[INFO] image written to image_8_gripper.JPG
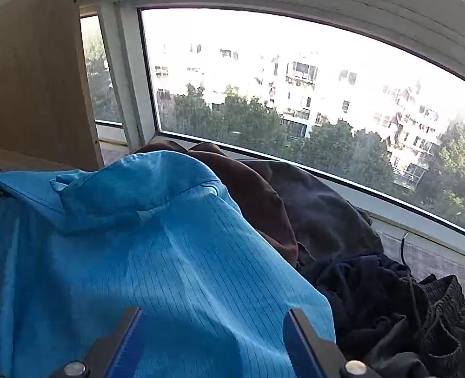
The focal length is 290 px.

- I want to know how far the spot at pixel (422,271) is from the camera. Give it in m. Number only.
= 0.401
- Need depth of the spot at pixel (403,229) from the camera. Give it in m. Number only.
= 0.462
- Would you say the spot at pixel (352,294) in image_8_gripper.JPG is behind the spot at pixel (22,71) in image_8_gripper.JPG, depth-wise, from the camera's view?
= No.
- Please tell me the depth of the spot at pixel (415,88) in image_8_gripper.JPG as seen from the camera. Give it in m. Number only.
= 0.325
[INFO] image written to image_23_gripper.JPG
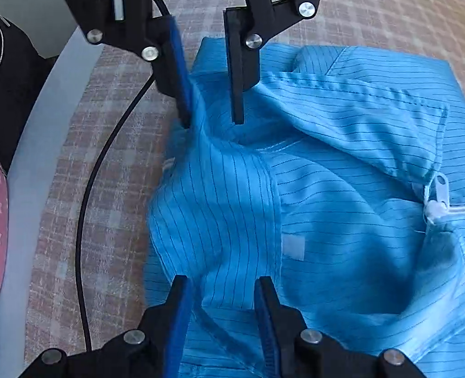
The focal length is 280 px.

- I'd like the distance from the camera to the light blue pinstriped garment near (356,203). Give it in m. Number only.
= 0.153
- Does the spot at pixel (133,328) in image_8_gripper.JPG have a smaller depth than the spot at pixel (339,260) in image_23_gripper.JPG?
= Yes.
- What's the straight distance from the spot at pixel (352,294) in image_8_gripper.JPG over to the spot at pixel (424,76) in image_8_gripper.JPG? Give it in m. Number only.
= 0.305
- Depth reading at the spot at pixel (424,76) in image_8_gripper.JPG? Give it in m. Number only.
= 0.305
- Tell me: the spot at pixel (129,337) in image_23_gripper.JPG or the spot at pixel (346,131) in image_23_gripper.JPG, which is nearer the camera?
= spot at pixel (129,337) in image_23_gripper.JPG
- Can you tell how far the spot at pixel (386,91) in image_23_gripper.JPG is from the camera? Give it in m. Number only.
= 0.179
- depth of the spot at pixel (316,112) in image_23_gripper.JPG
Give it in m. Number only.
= 0.173
